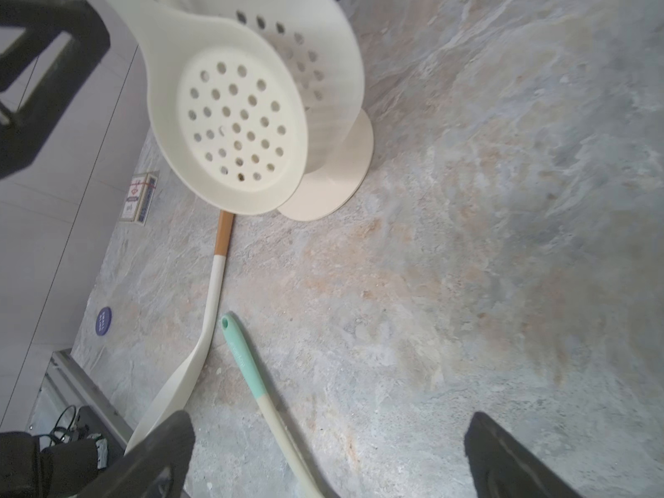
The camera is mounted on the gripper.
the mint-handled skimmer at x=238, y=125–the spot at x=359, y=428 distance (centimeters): 24
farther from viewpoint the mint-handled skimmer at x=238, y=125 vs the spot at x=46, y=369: spot at x=46, y=369
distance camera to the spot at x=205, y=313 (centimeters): 35
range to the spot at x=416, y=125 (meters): 0.28
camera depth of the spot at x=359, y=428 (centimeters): 23
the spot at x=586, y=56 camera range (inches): 9
